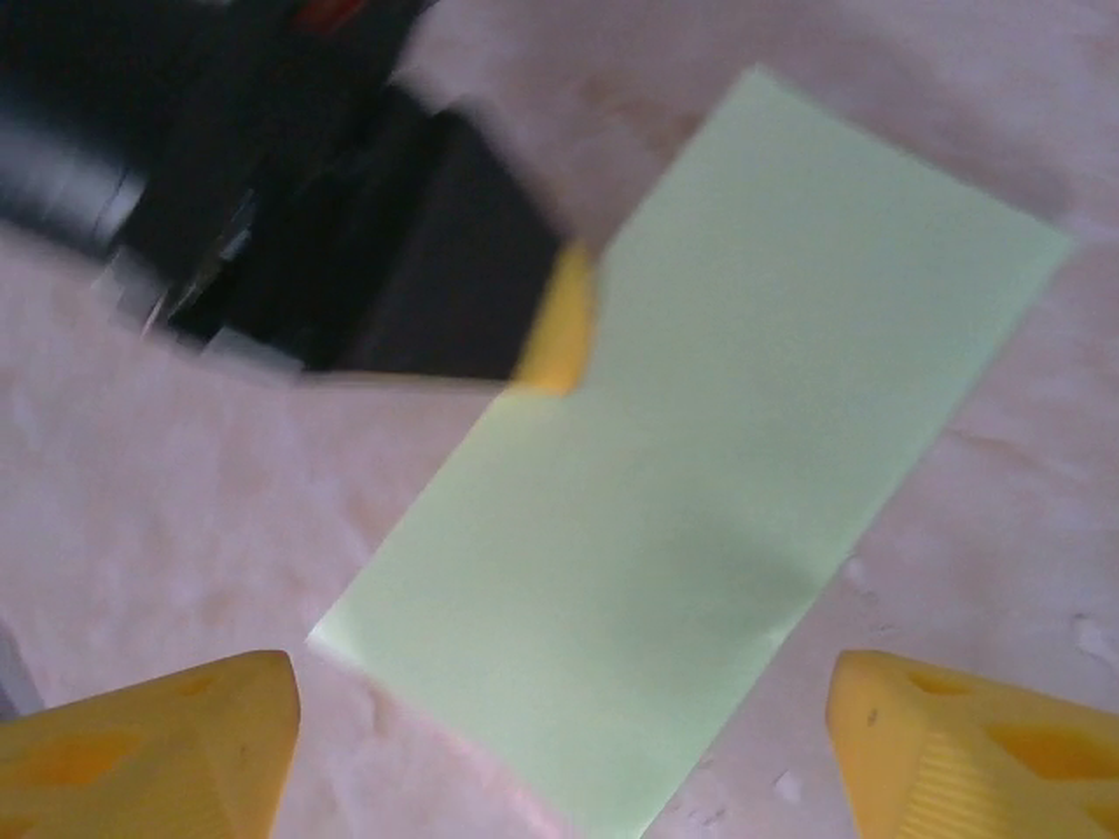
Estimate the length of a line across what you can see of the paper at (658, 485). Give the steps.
Physical size ≈ 20.5 cm
Edges: (474, 739), (902, 153)
Size in pixels = √((902 − 474)² + (739 − 153)²) = 726 px
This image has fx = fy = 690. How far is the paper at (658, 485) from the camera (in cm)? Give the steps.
Distance from the camera = focal length × physical size / size in pixels = 690 × 20.5 / 726 = 19.5 cm
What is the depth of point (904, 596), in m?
0.169
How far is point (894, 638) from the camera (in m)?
0.168
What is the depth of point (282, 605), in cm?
21.4
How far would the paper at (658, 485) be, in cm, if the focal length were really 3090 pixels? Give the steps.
Distance from the camera = focal length × physical size / size in pixels = 3090 × 20.5 / 726 = 87.3 cm
